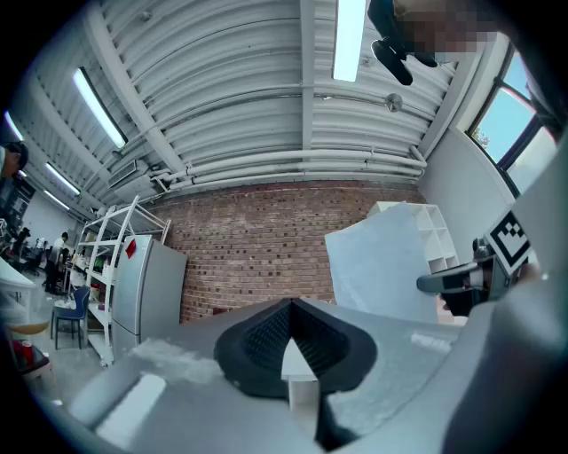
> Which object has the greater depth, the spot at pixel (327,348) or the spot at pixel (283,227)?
the spot at pixel (283,227)
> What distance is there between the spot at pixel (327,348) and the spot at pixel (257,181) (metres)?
1.90 m
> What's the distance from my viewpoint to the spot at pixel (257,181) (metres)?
1.76 m
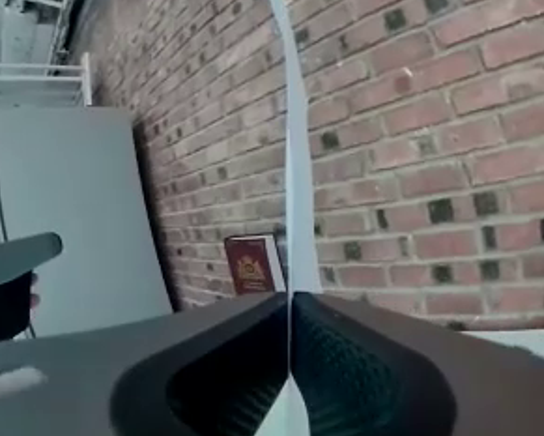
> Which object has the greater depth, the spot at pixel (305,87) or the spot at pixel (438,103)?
the spot at pixel (305,87)
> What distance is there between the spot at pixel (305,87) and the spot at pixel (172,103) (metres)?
0.55 m
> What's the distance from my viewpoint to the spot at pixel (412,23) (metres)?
0.36 m
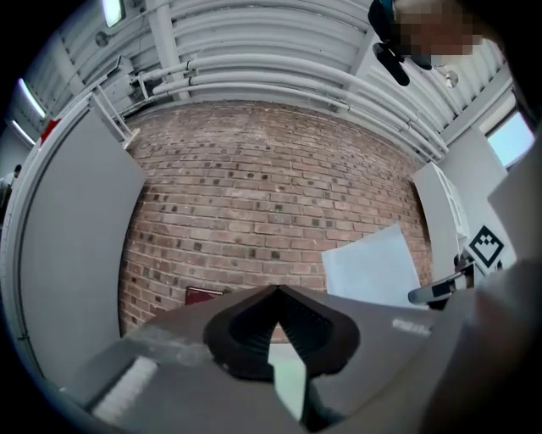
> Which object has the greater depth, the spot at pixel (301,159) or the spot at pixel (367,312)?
the spot at pixel (301,159)
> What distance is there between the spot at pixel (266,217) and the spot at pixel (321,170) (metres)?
0.46 m
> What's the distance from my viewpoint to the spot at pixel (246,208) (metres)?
0.61 m
